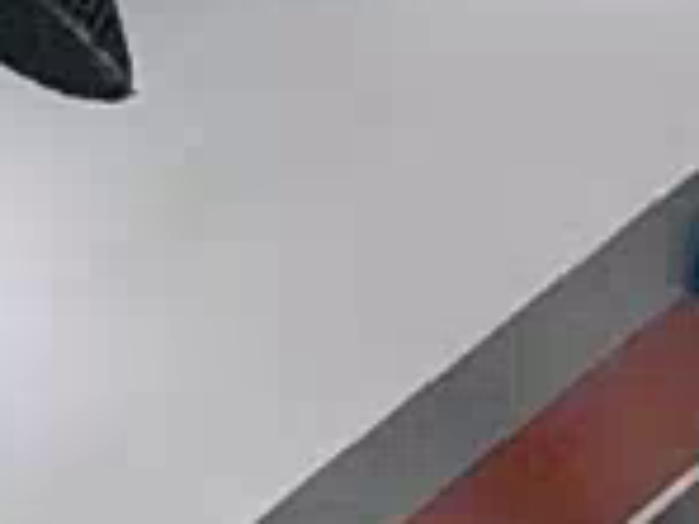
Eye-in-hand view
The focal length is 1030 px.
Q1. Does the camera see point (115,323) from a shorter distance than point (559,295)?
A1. yes

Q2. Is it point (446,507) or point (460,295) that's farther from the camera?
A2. point (446,507)

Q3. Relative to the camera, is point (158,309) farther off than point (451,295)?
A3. no

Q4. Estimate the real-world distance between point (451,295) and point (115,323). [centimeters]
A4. about 14.4 cm

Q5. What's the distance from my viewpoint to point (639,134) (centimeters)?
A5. about 43.8 cm

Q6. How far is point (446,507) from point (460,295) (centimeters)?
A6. about 185.1 cm

